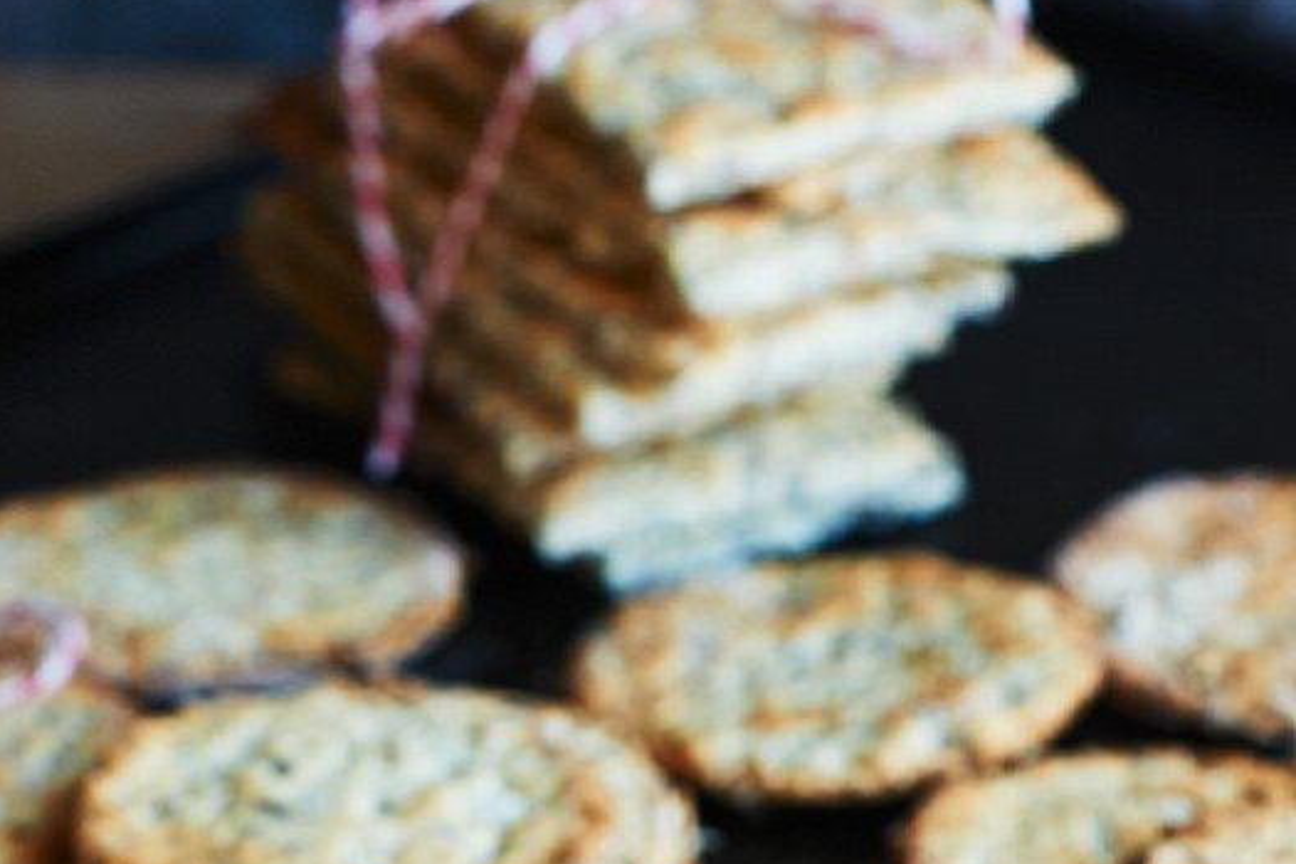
> Depth to the square crispbread seen at (709, 235), please. In inches, please. Leave out the unit.
26.4
> Please tell me the depth of the stack of crispbread seen at (682, 238) as seen from the camera. In inches, please. Leave out the unit.
26.3
> Can you tell how far the seeded cracker seen at (754, 55) is from the camera? In inches, please. Leave out the unit.
26.9
> The spot at (448, 119): less than 12 inches from camera? Yes or no?
no
> Estimate how far the spot at (448, 119) lies from the stack of crispbread seen at (682, 238) in the physical scene. In inches, please. Leave out the unit.
2.3
> Depth of the spot at (961, 499) from the viewer? In inches, please. Leave out the unit.
28.0
> What is the distance between the camera and the spot at (902, 766)? In inches, please. Leave out the unit.
25.3
